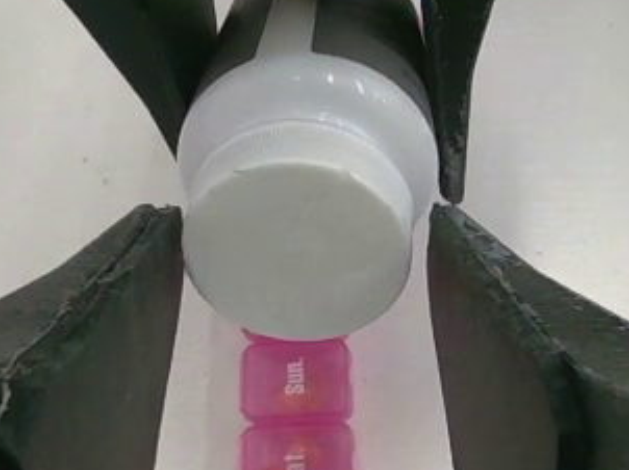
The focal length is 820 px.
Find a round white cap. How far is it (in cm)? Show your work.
Position in the image: (303, 213)
Edges: (186, 224), (411, 237)
Apparent span = sqrt((411 - 186)**2 + (237 - 224)**2) = 225 px
Physical span ~ 3.7 cm
Depth = focal length * physical span / apparent span = 820 * 3.7 / 225 = 13.5 cm
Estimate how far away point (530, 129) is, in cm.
33.7
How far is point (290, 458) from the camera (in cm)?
27.5
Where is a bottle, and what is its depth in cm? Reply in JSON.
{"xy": [307, 138], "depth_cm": 13.4}
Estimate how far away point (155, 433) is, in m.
0.128
